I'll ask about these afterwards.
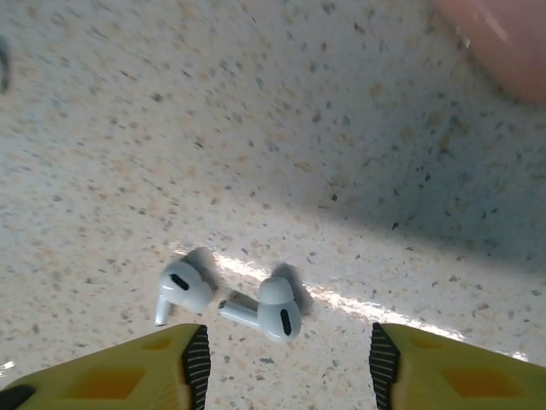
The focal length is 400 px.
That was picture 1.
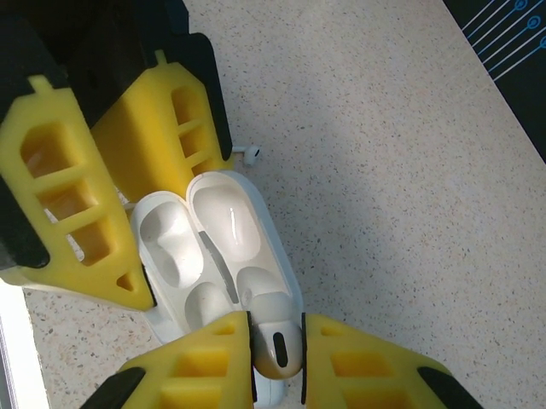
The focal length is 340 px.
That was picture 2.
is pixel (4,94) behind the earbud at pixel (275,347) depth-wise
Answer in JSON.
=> {"result": false}
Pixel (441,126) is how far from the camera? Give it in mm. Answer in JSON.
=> {"result_mm": 480}
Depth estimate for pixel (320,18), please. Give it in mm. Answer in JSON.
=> {"result_mm": 474}
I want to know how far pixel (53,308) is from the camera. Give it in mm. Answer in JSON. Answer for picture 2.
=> {"result_mm": 252}
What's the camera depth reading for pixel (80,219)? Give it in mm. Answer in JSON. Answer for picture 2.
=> {"result_mm": 76}
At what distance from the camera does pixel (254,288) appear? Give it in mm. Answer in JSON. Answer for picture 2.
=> {"result_mm": 98}
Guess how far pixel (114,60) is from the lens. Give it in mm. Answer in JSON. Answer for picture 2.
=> {"result_mm": 90}
